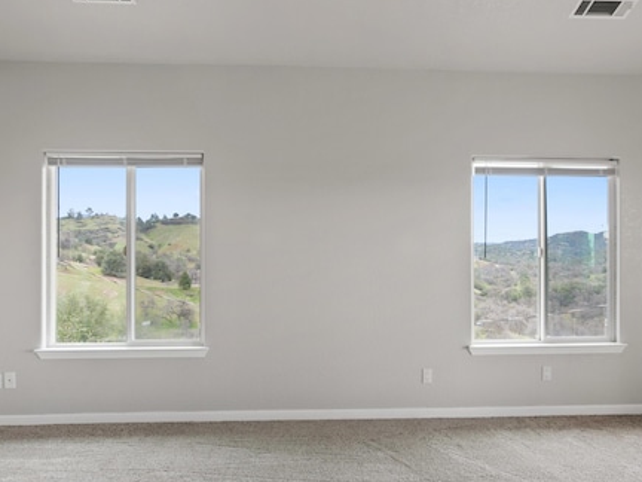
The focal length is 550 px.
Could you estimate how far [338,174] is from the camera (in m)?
4.41

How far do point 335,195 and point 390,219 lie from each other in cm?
48

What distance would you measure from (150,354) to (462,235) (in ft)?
8.62

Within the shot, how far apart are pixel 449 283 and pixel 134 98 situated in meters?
2.87

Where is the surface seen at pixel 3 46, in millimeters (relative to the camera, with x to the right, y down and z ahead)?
(-2312, -1413, 4243)

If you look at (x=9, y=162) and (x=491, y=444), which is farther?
(x=9, y=162)

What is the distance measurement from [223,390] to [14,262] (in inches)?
73.6

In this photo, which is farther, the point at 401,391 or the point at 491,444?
the point at 401,391

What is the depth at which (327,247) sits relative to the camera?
4.39 metres

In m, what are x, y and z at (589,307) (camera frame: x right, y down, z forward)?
(2.27, 0.56, 4.48)

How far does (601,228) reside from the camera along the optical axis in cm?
451

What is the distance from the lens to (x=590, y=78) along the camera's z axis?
4457 millimetres

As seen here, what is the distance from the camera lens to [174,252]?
14.7ft

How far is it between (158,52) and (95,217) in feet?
4.50

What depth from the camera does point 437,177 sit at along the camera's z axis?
4.41 m

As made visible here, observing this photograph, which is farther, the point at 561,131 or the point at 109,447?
the point at 561,131

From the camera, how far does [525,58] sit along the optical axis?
4.25m

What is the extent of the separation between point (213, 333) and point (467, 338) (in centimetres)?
203

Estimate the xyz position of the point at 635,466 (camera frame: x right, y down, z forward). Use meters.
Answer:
(1.92, 1.38, 3.18)

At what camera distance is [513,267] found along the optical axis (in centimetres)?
451

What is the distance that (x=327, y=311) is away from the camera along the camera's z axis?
14.3 ft
